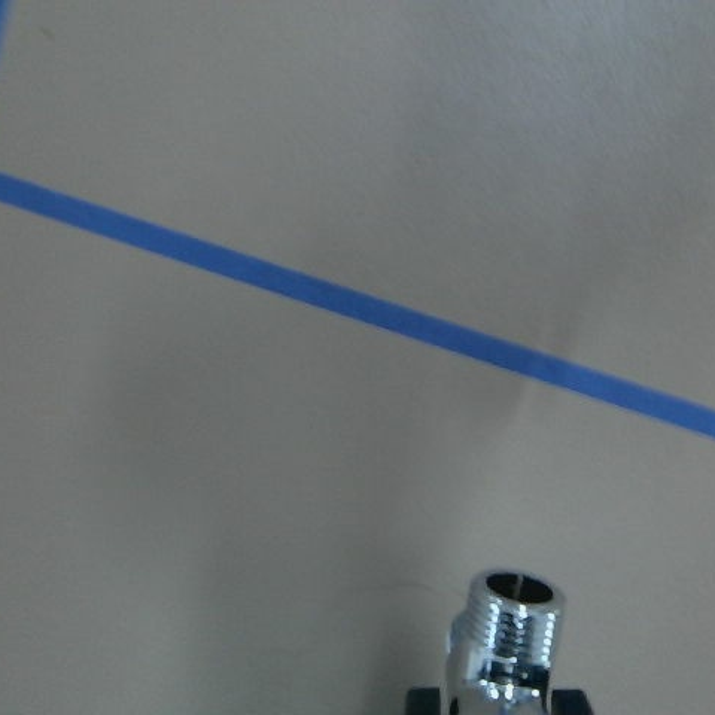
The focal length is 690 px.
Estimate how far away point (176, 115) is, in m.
0.23
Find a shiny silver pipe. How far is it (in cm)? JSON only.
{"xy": [504, 636], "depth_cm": 14.2}
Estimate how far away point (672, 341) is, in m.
0.23
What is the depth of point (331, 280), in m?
0.23
